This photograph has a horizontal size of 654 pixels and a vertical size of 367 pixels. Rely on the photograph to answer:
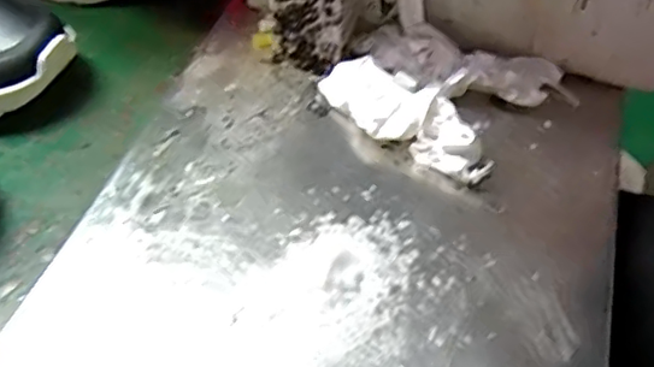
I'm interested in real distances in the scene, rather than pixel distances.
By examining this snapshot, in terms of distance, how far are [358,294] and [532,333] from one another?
7.4 cm

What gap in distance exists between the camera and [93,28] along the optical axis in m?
0.447

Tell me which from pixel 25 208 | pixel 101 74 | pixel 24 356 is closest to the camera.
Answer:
pixel 24 356

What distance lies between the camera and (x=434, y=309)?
28.7cm

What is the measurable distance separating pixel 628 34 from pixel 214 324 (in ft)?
0.835

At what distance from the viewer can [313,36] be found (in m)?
0.370

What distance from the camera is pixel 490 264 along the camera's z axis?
30.2 centimetres

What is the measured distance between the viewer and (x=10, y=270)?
13.07 inches

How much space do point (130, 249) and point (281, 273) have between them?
70 millimetres

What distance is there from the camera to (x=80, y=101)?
0.408 meters

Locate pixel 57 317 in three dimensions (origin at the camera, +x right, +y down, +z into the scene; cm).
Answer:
(-11.4, 5.7, 29.2)

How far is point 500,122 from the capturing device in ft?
1.191

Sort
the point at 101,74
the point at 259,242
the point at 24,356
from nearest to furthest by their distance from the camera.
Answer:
the point at 24,356
the point at 259,242
the point at 101,74

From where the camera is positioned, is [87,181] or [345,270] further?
[87,181]

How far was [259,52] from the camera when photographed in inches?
15.50

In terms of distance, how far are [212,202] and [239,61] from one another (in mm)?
101

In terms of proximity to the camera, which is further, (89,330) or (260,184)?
(260,184)

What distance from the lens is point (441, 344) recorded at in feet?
0.906

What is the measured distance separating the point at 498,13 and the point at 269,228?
17.3cm

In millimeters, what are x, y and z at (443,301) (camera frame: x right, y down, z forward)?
(50, 50, 290)

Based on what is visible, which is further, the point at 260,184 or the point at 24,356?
the point at 260,184

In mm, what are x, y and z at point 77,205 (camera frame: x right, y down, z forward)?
(-128, 11, 357)

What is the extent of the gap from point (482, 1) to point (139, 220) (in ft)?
0.694
